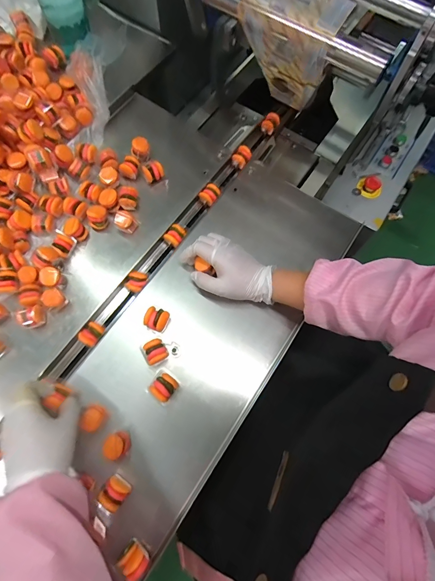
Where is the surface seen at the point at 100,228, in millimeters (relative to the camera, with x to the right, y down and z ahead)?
(-189, -99, 532)

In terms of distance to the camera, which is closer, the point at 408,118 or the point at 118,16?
the point at 118,16

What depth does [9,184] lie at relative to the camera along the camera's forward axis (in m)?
0.508

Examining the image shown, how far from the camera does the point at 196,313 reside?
20.14 inches

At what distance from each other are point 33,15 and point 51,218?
444mm

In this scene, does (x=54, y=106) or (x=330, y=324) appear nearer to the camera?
(x=330, y=324)

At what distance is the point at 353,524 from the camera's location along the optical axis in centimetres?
20.8

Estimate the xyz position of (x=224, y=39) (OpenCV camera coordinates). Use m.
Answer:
(0.014, -0.472, 0.621)

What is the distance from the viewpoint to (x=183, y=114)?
909 millimetres

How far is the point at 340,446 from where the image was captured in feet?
0.882

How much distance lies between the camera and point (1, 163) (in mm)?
532

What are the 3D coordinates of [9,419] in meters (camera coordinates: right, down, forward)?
(-0.223, 0.139, 0.354)

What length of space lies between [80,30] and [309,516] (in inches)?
31.21

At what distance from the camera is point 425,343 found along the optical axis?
0.287 m

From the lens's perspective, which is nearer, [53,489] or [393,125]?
[53,489]

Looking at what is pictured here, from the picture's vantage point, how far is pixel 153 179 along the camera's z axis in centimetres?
56.6

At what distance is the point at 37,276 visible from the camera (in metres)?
0.482

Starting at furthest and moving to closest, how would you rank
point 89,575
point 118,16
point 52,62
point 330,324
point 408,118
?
point 408,118, point 118,16, point 52,62, point 330,324, point 89,575

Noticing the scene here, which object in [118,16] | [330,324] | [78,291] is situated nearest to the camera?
[330,324]

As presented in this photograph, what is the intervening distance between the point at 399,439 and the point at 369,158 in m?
0.784

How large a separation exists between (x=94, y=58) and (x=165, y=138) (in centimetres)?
20.1

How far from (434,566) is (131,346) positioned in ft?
1.384

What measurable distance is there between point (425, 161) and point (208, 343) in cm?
158.6
